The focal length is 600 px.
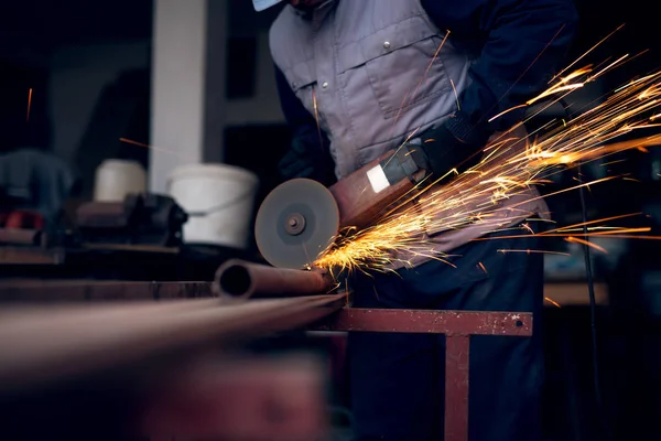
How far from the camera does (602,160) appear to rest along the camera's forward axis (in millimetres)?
2922

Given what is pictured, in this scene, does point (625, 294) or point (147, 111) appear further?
point (147, 111)

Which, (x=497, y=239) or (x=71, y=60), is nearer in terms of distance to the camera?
(x=497, y=239)

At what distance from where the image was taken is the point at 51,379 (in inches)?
16.7

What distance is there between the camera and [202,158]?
10.9ft

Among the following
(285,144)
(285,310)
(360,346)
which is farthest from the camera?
(285,144)

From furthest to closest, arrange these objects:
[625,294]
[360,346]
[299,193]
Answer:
[625,294] → [360,346] → [299,193]

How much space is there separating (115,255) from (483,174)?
1.48m

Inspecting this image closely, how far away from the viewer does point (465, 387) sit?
1.20 meters

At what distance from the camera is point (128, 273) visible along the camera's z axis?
243 cm

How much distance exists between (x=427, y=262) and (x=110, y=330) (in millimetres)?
1203

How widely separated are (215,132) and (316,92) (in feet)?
5.77

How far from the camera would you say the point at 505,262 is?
62.1 inches

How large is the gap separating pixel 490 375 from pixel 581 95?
7.43 feet

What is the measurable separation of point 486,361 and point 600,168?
183 centimetres

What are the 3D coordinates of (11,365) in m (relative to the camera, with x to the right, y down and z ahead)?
(-0.22, 0.10, 0.42)

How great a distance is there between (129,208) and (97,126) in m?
3.02

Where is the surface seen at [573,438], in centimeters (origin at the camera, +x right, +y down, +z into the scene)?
(103, 93, 257)

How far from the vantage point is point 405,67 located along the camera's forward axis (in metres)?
1.67

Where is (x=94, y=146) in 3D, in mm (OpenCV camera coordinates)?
(-2002, -630, 5105)

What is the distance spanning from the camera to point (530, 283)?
5.16 feet

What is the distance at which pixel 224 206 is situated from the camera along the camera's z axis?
2982 millimetres

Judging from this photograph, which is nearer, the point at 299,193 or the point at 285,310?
the point at 285,310
